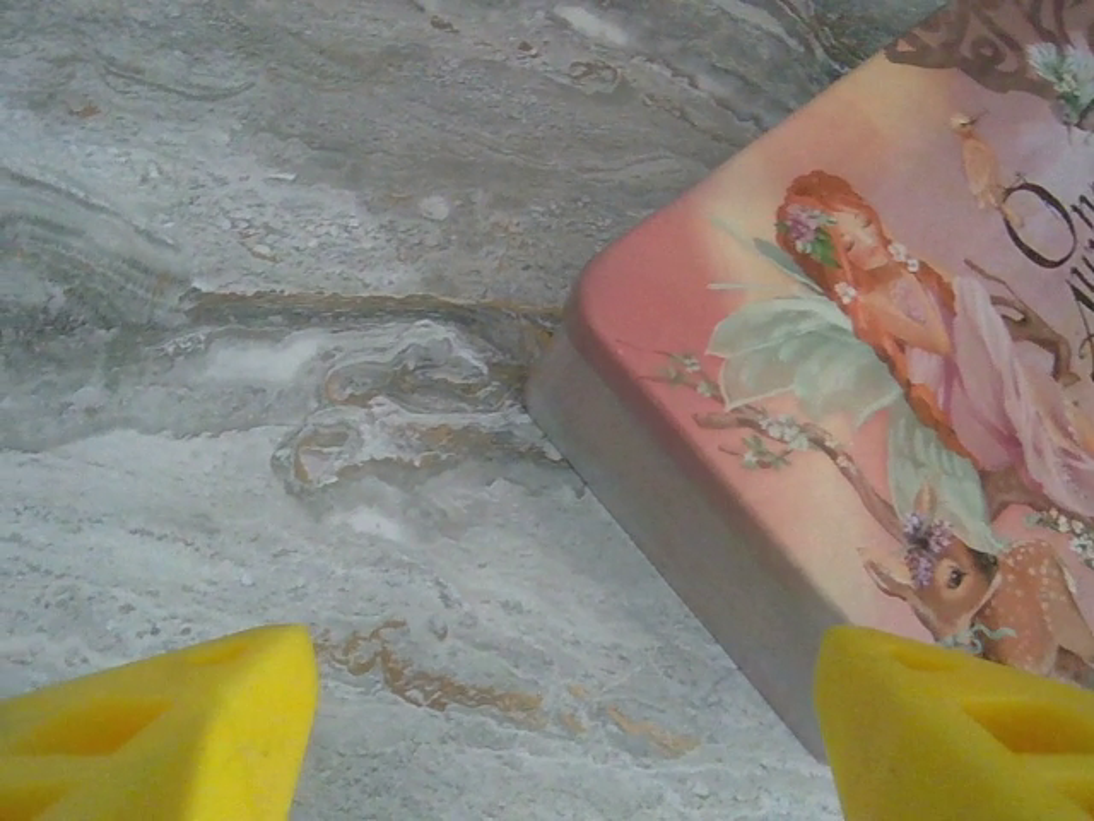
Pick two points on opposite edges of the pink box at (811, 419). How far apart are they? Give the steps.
True size ≈ 19.7 cm
Edges: (811, 103), (811, 750)
Size in the image = 750 - 103 = 647 px
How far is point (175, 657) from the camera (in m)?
0.080
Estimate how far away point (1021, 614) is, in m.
0.159
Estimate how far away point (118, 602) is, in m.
0.191
